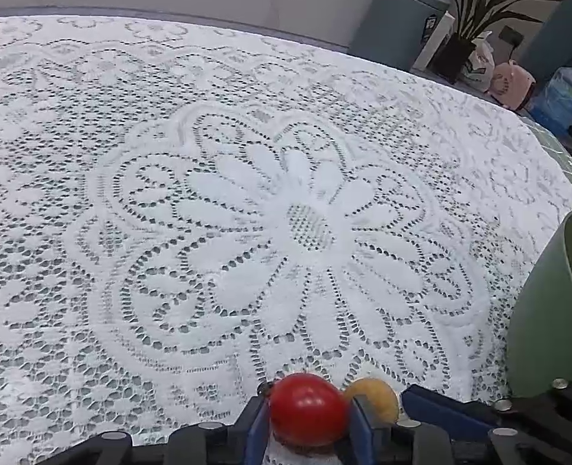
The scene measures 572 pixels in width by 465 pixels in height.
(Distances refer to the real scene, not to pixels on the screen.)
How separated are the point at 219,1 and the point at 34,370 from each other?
61.75 inches

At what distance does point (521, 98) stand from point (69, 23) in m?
2.200

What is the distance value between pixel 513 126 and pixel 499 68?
5.819 feet

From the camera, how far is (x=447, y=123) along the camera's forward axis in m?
0.450

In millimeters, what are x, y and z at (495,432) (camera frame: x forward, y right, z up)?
(89, 50, -46)

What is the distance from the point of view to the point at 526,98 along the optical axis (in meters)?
1.980

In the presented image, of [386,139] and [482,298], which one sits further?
[386,139]

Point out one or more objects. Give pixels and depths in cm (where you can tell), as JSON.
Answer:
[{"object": "red tomato", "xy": [308, 408], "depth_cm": 14.2}, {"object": "grey bin", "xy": [399, 21], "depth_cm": 142.1}, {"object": "white lace tablecloth", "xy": [191, 190]}, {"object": "small brown fruit", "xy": [376, 395]}, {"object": "green bowl", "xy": [541, 321], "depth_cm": 18.9}]

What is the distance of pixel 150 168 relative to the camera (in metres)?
0.248

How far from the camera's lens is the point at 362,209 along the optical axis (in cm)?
28.6

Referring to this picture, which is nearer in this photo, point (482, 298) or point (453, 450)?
point (453, 450)

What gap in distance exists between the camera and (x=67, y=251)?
0.191m

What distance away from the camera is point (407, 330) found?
230 mm

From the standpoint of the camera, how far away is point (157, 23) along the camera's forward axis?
0.391 meters

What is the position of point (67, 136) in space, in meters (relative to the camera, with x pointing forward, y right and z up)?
(0.244, -0.133, 0.063)

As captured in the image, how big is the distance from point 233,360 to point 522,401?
122mm

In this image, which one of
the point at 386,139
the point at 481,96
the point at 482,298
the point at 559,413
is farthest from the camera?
the point at 481,96

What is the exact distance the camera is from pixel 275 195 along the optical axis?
10.38 inches
